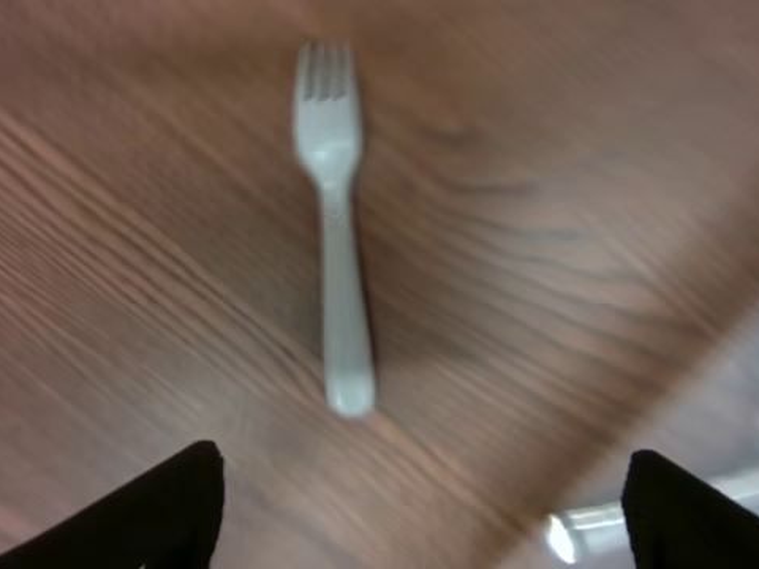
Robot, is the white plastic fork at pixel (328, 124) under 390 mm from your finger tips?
Yes.
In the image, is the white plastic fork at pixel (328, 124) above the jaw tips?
Yes.
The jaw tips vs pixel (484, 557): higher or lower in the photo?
Higher.
